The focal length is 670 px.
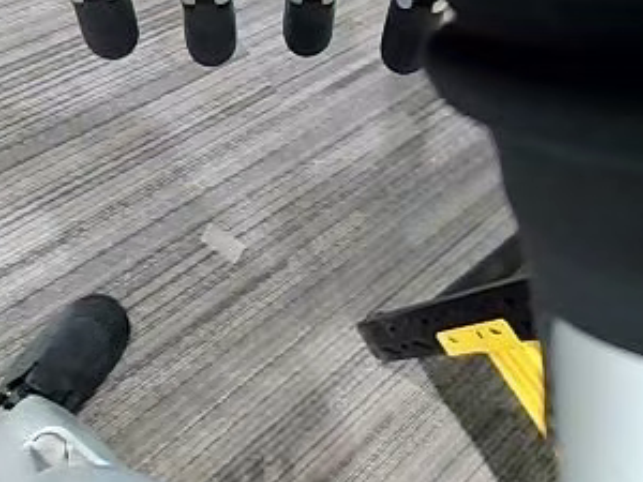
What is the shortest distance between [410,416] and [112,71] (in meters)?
0.45

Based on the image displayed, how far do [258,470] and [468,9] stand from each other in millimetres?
585

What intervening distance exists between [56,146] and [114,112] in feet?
0.22

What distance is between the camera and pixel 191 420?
586 millimetres

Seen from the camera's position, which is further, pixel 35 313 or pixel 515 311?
pixel 35 313

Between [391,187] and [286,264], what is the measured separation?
160mm

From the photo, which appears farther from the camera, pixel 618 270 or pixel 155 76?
pixel 155 76

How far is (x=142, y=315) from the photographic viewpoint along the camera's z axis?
0.59 meters

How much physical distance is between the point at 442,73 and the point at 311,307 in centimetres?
60.1

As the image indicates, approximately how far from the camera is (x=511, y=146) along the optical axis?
65mm

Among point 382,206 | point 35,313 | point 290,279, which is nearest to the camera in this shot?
point 35,313

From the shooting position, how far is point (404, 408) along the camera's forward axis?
0.68m

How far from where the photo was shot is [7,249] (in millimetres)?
552

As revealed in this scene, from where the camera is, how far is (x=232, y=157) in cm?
66.9

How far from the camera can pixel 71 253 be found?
0.57m

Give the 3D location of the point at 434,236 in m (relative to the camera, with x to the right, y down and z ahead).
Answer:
(0.121, -0.006, 0.753)

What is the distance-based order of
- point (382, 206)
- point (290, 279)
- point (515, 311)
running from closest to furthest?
point (515, 311)
point (290, 279)
point (382, 206)

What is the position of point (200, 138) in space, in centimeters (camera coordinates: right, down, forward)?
(-12.2, -10.4, 65.9)

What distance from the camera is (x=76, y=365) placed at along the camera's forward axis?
20.61 inches

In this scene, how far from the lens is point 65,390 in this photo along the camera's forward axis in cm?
51.2

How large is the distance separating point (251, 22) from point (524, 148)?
709 millimetres

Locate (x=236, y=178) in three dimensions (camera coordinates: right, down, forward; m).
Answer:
(-0.085, -0.063, 0.665)
